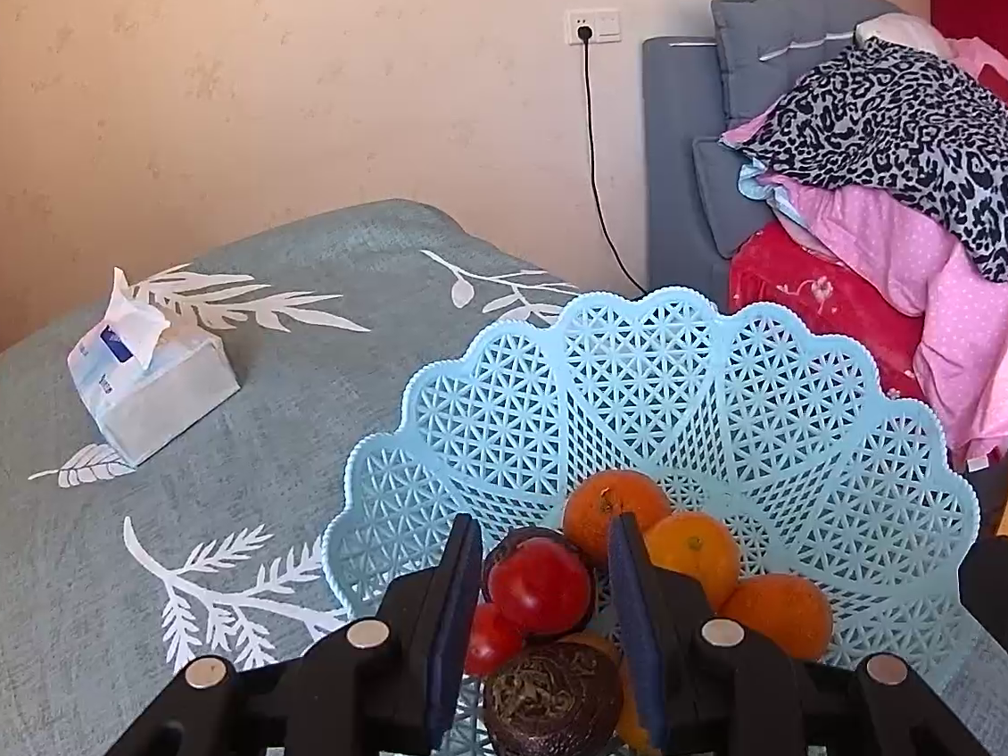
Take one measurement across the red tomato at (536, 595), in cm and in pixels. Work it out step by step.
Actual size ~ 2.9 cm
Endpoints: (508, 619), (581, 559)
Apparent size = sqrt((581 - 508)**2 + (619 - 559)**2) = 94 px
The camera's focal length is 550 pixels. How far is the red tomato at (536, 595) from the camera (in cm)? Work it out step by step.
Depth = focal length * actual size / apparent size = 550 * 2.9 / 94 = 17.0 cm
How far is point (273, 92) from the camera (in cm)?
86.8
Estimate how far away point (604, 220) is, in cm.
149.1
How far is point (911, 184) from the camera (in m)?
0.89
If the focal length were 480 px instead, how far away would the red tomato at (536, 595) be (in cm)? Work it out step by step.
Depth = focal length * actual size / apparent size = 480 * 2.9 / 94 = 14.8 cm
